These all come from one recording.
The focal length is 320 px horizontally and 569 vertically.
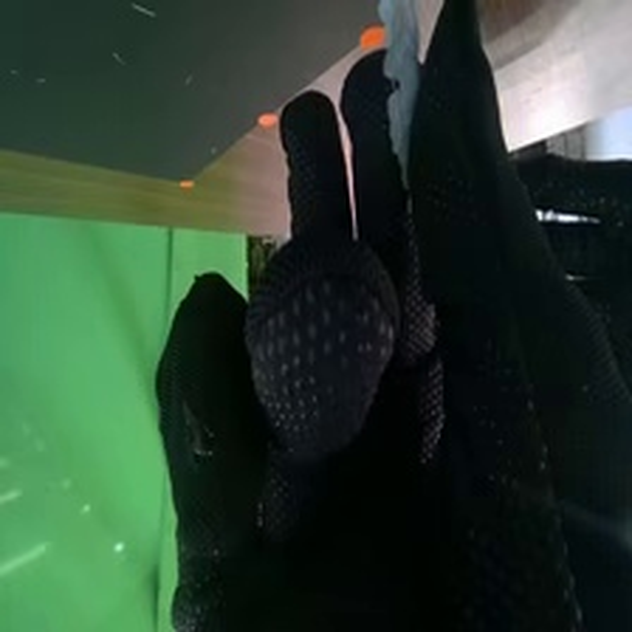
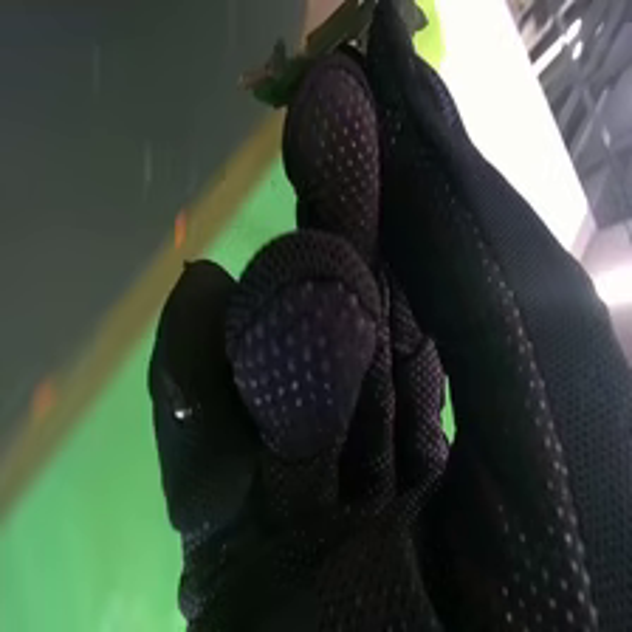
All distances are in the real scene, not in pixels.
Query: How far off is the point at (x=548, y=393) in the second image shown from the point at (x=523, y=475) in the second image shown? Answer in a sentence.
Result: It comes to 9 millimetres.
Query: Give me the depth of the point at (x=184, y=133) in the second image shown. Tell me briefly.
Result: About 258 millimetres.
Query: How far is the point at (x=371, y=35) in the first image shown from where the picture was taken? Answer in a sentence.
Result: It's about 175 millimetres away.
